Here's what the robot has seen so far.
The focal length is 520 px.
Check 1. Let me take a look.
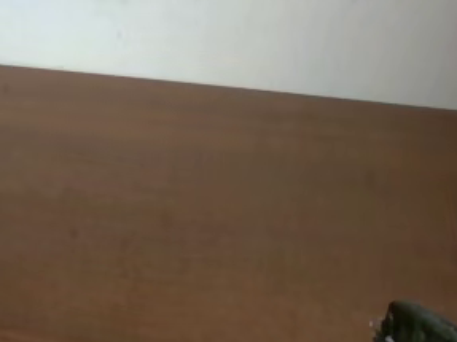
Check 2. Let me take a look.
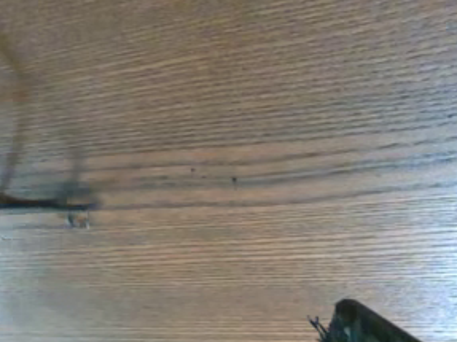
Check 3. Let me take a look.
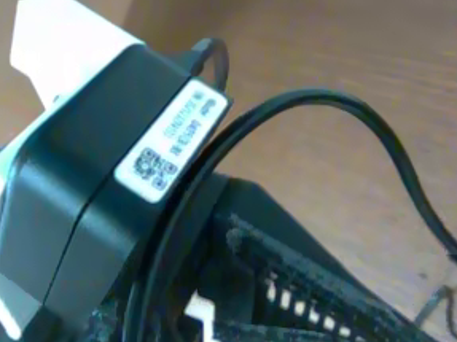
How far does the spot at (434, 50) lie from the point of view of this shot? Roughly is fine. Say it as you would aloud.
Forty-five centimetres.
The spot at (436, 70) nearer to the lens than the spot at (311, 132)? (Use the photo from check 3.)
Yes.
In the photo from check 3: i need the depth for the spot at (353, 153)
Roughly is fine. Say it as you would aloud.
Forty-eight centimetres.
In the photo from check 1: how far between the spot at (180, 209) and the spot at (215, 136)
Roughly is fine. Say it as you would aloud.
Thirteen centimetres.
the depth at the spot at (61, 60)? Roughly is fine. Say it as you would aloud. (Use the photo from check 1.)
Sixty centimetres.
